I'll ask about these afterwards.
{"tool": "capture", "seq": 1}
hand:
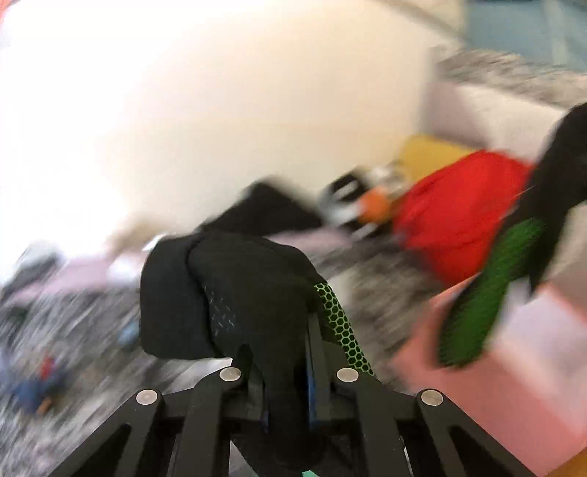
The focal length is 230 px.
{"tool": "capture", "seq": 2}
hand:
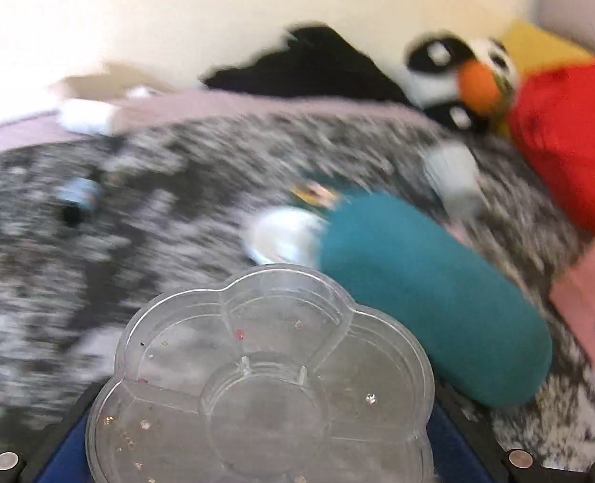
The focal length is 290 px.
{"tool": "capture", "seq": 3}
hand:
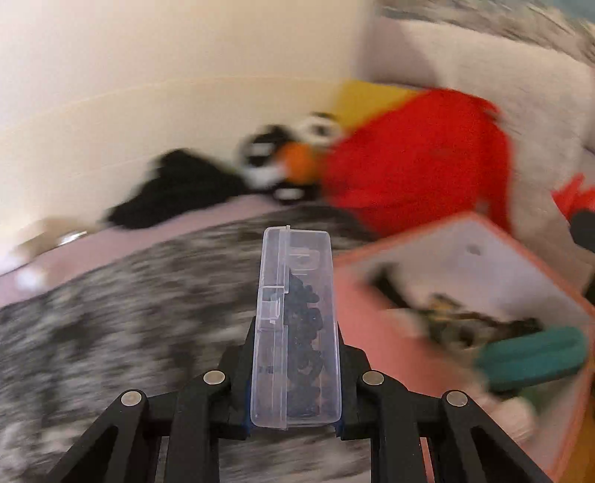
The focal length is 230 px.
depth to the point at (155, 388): 22.1 cm
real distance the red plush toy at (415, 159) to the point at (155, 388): 63.4 cm
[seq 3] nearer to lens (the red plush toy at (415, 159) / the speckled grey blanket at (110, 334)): the speckled grey blanket
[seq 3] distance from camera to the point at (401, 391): 6.1 cm
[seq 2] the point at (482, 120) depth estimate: 42.3 cm
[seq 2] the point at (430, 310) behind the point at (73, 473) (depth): 9.3 cm
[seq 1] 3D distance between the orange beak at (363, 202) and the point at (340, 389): 52.2 cm
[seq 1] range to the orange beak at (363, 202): 54.1 cm
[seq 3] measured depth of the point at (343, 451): 17.6 cm
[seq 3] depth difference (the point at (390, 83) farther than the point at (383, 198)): 16.4 cm
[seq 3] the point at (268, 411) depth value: 6.5 cm
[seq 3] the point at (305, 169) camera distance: 60.8 cm
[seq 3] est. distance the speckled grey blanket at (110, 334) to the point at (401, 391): 38.9 cm
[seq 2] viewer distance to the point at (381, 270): 15.5 cm
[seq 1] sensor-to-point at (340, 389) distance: 6.8 cm
